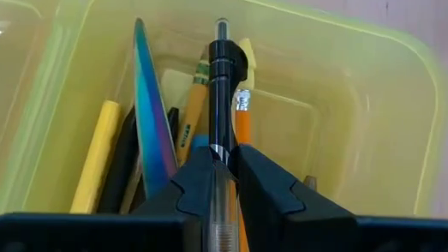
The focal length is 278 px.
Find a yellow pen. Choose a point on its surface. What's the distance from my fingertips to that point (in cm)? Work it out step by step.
Where the fingertips would meet: at (212, 159), depth ≈ 11.0 cm
Yellow pen: at (96, 155), depth ≈ 13.2 cm
Ahead = object depth - fingertip depth = 13.2 - 11.0 = 2.2 cm
Right of the fingertips ≈ -5.3 cm
Down from the fingertips ≈ 0.2 cm
Total distance = √(ahead² + right² + down²) = √(2.2² + (-5.3)² + 0.2²) = 5.7 cm
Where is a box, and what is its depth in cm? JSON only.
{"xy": [338, 35], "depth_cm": 14.5}
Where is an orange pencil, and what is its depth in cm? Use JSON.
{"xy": [243, 121], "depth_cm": 13.1}
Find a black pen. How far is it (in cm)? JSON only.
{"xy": [218, 75], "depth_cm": 11.2}
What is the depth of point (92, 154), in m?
0.132
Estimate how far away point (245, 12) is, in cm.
14.6
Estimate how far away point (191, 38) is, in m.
0.144
